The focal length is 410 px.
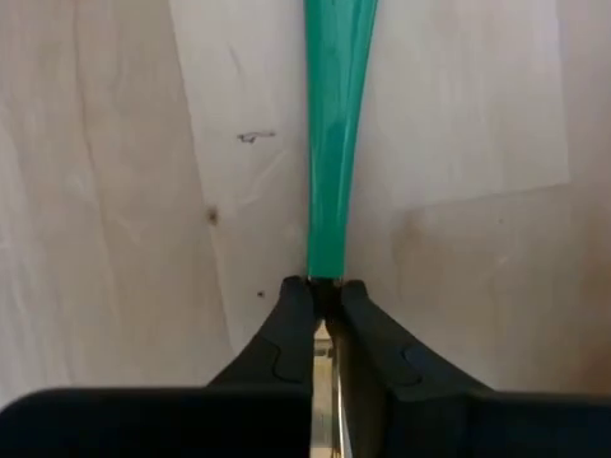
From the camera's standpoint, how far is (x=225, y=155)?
94 mm

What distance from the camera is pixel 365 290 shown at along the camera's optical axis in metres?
0.102

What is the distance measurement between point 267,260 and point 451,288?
1.79 inches

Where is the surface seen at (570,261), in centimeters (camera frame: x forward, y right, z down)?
(10.3, 6.5, 0.8)

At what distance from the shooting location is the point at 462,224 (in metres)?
0.100

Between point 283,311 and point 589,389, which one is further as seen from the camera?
point 589,389

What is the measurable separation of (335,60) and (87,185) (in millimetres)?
63

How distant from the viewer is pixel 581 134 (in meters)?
0.097

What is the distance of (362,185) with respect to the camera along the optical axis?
9.8 centimetres

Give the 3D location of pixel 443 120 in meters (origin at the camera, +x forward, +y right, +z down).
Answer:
(0.095, 0.031, -0.025)

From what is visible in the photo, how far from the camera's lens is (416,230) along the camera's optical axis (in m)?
0.100

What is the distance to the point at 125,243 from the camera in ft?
0.315

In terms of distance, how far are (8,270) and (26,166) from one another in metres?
0.026

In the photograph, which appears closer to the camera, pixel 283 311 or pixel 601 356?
pixel 283 311

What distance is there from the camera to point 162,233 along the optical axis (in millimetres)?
96

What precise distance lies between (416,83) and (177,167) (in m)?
0.057

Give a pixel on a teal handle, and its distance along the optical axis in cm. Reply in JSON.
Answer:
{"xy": [335, 152], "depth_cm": 9.5}
